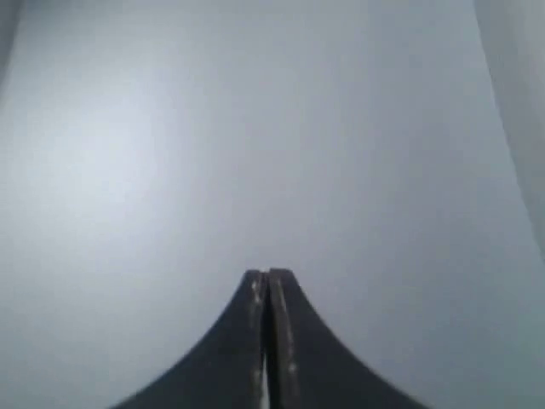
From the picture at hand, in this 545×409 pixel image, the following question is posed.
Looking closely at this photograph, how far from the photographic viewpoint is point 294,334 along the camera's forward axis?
3.24 inches

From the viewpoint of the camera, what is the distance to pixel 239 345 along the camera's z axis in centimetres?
7.7

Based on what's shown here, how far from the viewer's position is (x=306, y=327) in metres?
0.09

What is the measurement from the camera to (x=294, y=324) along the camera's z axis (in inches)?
3.38

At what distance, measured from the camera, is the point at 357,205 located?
1.386ft

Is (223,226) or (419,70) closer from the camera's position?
(223,226)

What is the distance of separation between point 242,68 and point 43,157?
0.24m

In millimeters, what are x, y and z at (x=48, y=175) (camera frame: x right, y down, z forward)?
(-236, -13, 450)

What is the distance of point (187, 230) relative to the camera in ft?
1.38

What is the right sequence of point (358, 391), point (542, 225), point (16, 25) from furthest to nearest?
point (16, 25) > point (542, 225) > point (358, 391)

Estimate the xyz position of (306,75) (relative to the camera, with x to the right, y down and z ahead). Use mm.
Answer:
(39, -126, 473)

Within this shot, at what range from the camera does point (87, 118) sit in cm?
47.0

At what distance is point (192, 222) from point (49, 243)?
144 millimetres

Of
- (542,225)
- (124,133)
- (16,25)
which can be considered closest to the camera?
(542,225)

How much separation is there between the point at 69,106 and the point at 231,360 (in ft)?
1.56

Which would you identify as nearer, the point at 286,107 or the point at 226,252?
the point at 226,252

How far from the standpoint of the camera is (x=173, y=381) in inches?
2.60

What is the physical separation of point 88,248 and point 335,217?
0.809 ft

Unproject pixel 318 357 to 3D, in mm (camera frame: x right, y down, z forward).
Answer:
(8, 30, 74)

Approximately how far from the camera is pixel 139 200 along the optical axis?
43.4cm

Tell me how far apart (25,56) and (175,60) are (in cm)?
18.0

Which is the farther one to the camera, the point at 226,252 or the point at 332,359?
the point at 226,252

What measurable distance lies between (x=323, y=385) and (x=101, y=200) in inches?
16.32
